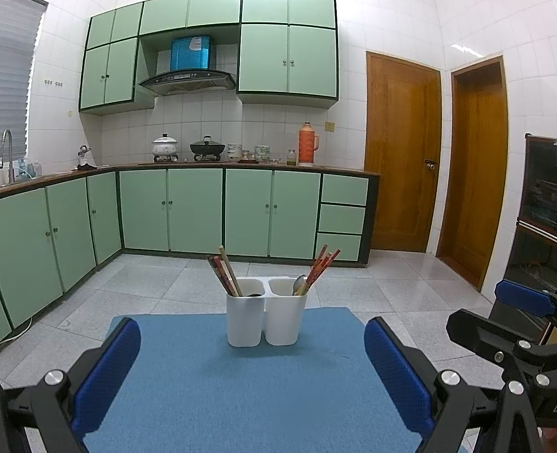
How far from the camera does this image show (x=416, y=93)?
2345 mm

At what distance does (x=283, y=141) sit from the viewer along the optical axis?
2.465 metres

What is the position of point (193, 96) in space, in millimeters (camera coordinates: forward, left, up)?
(2333, 780, 1263)

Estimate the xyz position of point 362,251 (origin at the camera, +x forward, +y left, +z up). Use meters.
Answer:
(2.170, -0.693, -0.198)

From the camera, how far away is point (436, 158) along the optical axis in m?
2.520

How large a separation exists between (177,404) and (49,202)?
1497 mm

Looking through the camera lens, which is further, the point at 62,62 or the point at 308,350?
the point at 62,62

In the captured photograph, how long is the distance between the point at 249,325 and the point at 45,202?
1.461m

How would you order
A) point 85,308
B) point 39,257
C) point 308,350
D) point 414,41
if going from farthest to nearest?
point 414,41, point 85,308, point 39,257, point 308,350

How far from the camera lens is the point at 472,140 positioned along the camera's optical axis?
218.6 cm

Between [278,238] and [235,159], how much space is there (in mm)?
714

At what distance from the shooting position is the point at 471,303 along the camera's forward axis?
166.2 centimetres

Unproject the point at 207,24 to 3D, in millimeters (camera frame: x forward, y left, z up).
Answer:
(1761, 526, 1681)

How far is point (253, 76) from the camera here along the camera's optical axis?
6.237ft

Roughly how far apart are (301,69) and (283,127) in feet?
2.117

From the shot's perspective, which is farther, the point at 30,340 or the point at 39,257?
the point at 39,257

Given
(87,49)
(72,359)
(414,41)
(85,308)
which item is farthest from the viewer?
(414,41)

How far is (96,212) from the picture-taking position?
5.623ft

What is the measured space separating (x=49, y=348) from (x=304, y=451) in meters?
1.325

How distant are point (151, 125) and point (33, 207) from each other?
1.621 meters

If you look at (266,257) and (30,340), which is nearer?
(30,340)

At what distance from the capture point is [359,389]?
392 millimetres

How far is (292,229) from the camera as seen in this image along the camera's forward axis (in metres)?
2.121
